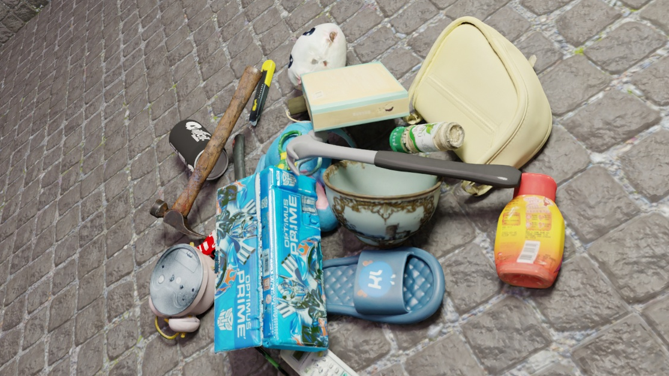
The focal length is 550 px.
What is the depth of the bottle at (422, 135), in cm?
75.2
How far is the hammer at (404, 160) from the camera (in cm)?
71.9
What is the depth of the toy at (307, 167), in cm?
90.0
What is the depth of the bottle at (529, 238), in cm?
64.5
